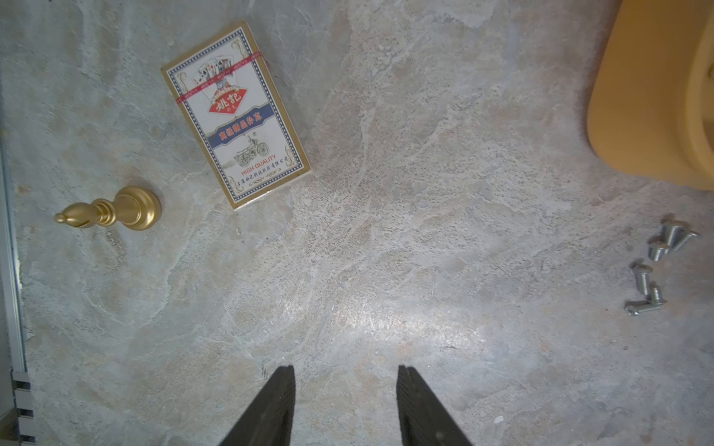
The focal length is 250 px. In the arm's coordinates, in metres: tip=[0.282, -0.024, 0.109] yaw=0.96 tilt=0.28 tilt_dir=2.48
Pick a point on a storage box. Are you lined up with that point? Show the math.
Storage box: at (221, 86)
Going straight down, the gripper lands at: (348, 276)
Gap right in the image ~ -0.075 m
Gap up in the image ~ 0.119 m
Image right, in the arm's axes = (cos(yaw), sin(yaw)) = (cos(0.96), sin(0.96)) = (0.574, 0.819)
Image up, in the arm's axes = (-sin(yaw), cos(yaw)) = (-0.819, 0.574)
Move = gap right * image right + gap up * image up = -0.075 * (0.574, 0.819) + 0.119 * (-0.819, 0.574) = (-0.141, 0.007) m
Goal = tip + move = (0.282, -0.024) + (-0.141, 0.007) = (0.141, -0.017) m
Distance to move = sqrt((-0.141)**2 + 0.007**2) = 0.141 m
Lined up (within 0.02 m)? 0.141 >= 0.02, so no
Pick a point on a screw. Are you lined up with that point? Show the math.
Screw: at (640, 270)
Going straight down, the gripper lands at: (348, 276)
Gap right in the image ~ 0.219 m
Gap up in the image ~ 0.006 m
Image right, in the arm's axes = (cos(yaw), sin(yaw)) = (cos(0.96), sin(0.96)) = (0.574, 0.819)
Image up, in the arm's axes = (-sin(yaw), cos(yaw)) = (-0.819, 0.574)
Move = gap right * image right + gap up * image up = 0.219 * (0.574, 0.819) + 0.006 * (-0.819, 0.574) = (0.121, 0.183) m
Goal = tip + move = (0.282, -0.024) + (0.121, 0.183) = (0.403, 0.159) m
Distance to move = sqrt(0.121**2 + 0.183**2) = 0.219 m
Lined up (within 0.02 m)? 0.219 >= 0.02, so no
